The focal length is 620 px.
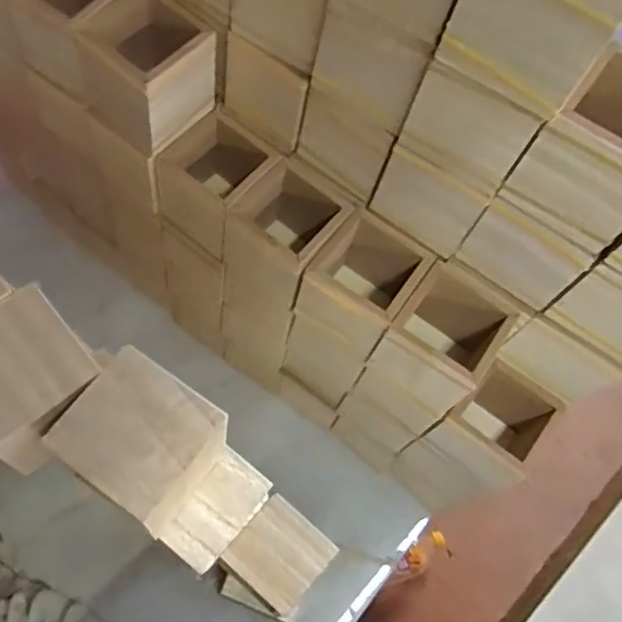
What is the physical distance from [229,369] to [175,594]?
1.043 feet

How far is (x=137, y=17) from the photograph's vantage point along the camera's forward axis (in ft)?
1.959

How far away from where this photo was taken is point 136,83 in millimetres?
545

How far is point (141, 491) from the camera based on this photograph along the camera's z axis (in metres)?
0.378

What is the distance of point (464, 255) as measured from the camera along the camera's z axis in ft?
1.972

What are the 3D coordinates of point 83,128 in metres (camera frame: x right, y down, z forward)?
(-0.245, -0.194, 0.659)

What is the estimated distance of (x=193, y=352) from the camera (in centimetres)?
92.7

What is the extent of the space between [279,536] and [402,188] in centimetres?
37.0

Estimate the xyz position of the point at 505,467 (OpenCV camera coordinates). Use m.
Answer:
(0.192, 0.159, 0.645)

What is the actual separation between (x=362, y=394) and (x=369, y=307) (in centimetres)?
18.5

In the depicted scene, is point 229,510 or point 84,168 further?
point 84,168

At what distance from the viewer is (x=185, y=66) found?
1.856 ft

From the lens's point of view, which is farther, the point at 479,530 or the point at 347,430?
the point at 479,530

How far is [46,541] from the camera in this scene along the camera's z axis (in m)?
0.768

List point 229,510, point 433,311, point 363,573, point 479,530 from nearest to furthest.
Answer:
1. point 229,510
2. point 433,311
3. point 363,573
4. point 479,530

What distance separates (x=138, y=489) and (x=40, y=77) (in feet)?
1.548

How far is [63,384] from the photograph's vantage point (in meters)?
0.403

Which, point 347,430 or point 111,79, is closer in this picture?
point 111,79

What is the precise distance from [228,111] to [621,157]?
0.372 m

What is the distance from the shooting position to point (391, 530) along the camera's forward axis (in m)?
0.834

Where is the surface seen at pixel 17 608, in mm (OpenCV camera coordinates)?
(-363, 369, 708)

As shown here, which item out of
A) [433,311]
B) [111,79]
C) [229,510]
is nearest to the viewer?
[229,510]

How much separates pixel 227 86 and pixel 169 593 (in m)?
0.613
